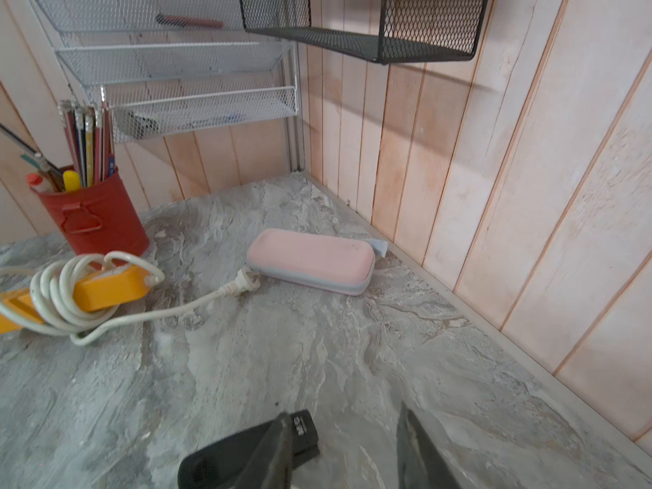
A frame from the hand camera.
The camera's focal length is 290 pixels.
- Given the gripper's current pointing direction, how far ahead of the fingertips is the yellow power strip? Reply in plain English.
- 21.1 cm ahead.
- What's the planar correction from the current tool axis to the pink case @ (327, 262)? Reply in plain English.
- Shift 3.0 cm to the left and 8.9 cm down.
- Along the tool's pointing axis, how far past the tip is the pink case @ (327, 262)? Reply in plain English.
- 28.4 cm from the fingertips.
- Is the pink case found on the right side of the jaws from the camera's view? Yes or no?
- no
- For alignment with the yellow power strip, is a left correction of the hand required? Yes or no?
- yes
